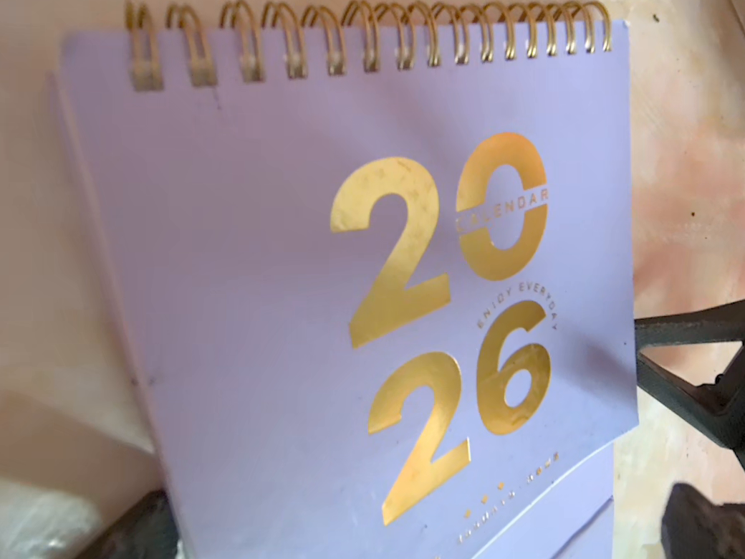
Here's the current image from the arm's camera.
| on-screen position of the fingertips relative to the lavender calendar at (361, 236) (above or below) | below |
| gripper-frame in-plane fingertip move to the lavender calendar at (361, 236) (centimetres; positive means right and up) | -1, 4 |
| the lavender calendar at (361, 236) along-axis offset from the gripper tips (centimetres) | 3 |
